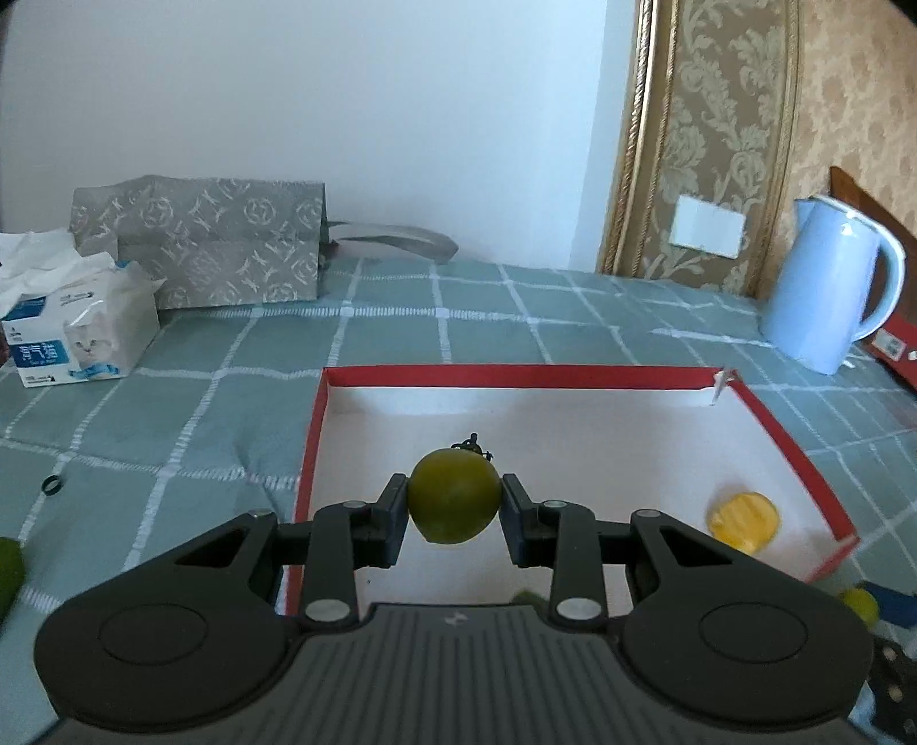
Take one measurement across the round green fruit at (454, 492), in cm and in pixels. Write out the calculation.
True size ≈ 3.2 cm
Endpoints: (435, 450), (474, 536)
Size in the image = √((474 − 435)² + (536 − 450)²) = 94 px
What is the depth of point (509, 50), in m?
0.538
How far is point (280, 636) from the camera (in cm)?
5.1
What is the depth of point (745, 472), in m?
0.261
